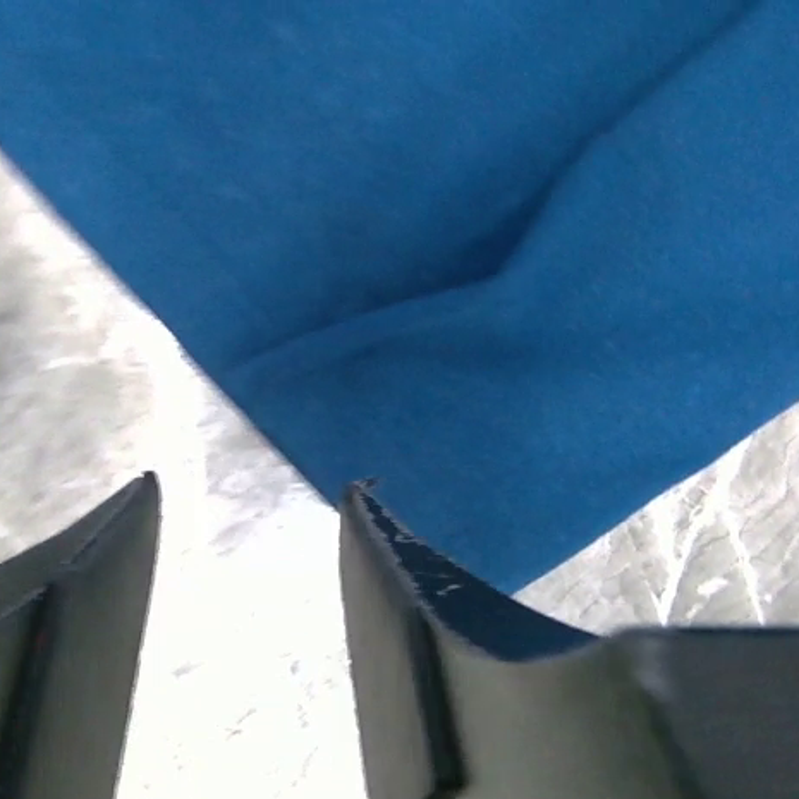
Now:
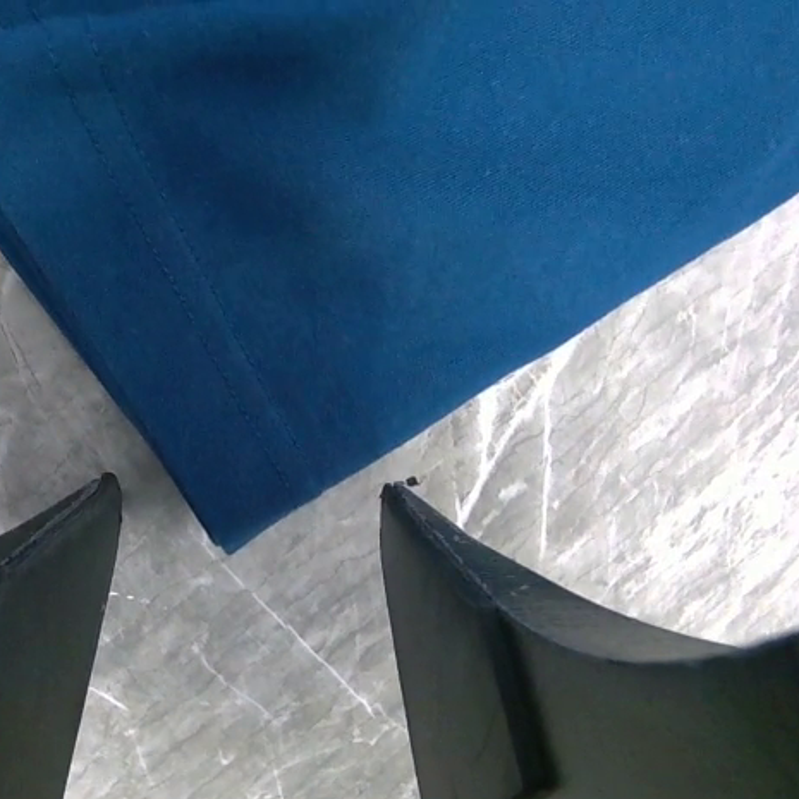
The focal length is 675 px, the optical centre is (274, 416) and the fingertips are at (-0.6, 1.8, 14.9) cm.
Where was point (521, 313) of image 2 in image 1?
[658, 445]
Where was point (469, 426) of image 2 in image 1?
[649, 534]
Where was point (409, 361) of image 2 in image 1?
[567, 491]
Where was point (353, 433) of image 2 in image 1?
[529, 548]
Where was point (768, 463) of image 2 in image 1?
out of view
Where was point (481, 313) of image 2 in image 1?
[622, 449]
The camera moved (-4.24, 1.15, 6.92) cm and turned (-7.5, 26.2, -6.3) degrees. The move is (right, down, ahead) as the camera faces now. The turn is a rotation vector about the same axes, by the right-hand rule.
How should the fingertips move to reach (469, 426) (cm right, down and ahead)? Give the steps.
In image 1: (649, 534)
Lens distortion: small
Without the rotation = (649, 534) rotated by (7.5, -26.2, 6.3) degrees = (297, 454)
Shift in x = 297 - 469 = -172 px
Pixels from centre = 297 - 274 = 23 px
Depth = (focal length * move right - pixels from centre * move ahead) / shift = (675 * (-4.24) - 23 * 6.92) / (-172) = (-2862 - 159.16) / (-172) = -3021.16 / (-172) = 17.6 cm
Right of the camera = (x - centre x) * depth / focal length = (469 - 274) * 17.6 / 675 = 5.1 cm
Down from the camera = (y - centre y) * depth / focal length = (426 - 416) * 17.6 / 675 = 0.3 cm
Offset = (right, down, depth) - fingertips = (5.1, 0.3, 17.6) - (-0.6, 1.8, 14.9) = (5.7, -1.5, 2.7) cm
Between the fingers? no
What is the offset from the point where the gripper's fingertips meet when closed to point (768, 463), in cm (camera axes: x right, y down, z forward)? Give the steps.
In image 1: out of view, so can't triangulate
Depth by eye ≈ 22.7 cm
Right of the camera ≈ 16.9 cm
Down from the camera ≈ 1.6 cm
Offset = (right, down, depth) - fingertips = (16.9, 1.6, 22.7) - (-0.6, 1.8, 14.9) = (17.5, -0.2, 7.8) cm
Between the fingers? no
